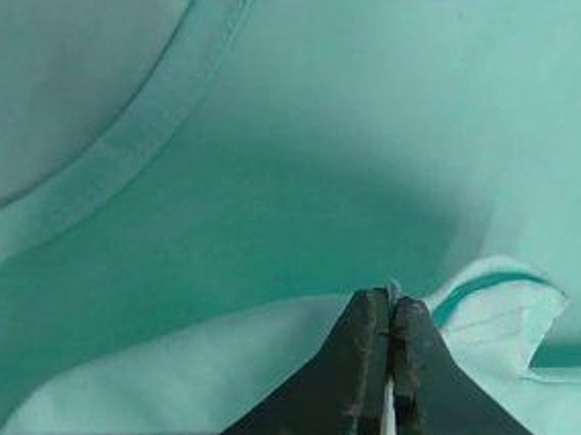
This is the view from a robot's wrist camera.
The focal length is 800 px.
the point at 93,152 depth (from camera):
231 mm
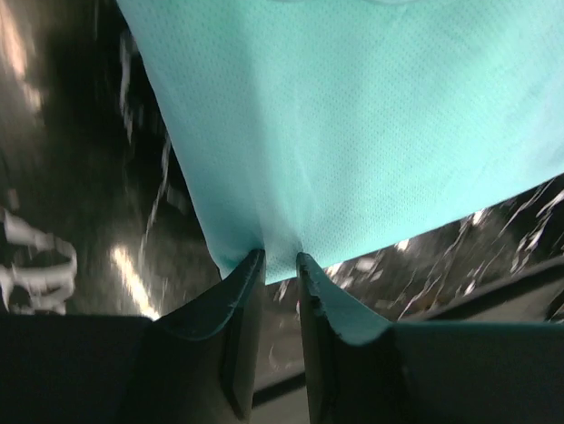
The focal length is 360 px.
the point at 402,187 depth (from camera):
153 mm
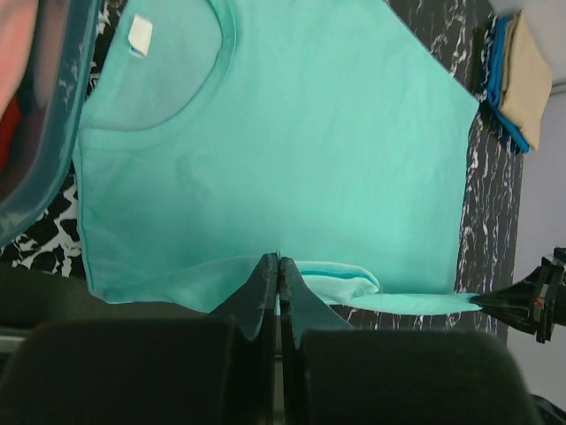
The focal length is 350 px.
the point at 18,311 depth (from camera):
218 mm
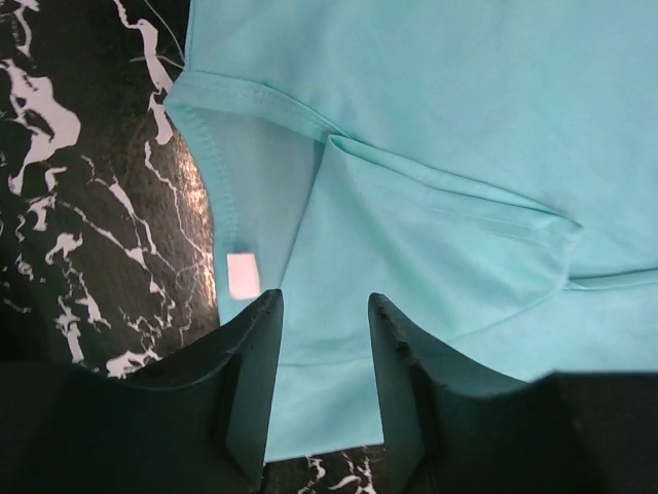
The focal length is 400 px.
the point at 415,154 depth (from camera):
209 mm
